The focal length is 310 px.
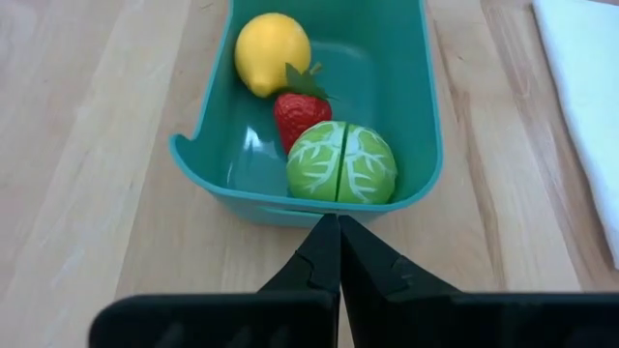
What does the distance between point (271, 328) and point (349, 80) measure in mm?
188

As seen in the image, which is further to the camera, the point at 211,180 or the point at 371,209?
the point at 211,180

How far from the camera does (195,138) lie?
12.9cm

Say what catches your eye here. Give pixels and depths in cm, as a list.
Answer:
- yellow lemon [274, 41]: 16.0 cm
- red strawberry [300, 114]: 15.8 cm

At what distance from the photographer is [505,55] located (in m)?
0.23

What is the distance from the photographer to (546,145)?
201 millimetres

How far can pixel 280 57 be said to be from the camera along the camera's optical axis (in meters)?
0.16

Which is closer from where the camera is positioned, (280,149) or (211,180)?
(211,180)

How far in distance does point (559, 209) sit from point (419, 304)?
188mm

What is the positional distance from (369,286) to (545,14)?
298 mm

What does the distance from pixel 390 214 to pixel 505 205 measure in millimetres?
69

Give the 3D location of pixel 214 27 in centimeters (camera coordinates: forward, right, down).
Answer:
(21.7, -6.8, -10.4)

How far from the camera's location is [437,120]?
0.13 meters

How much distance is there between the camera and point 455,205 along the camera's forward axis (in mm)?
176

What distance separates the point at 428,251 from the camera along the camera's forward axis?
0.533 feet

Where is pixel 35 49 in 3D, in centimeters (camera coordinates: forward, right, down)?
(19.4, -17.3, -8.0)

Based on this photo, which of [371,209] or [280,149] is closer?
[371,209]

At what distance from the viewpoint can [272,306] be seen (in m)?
0.04
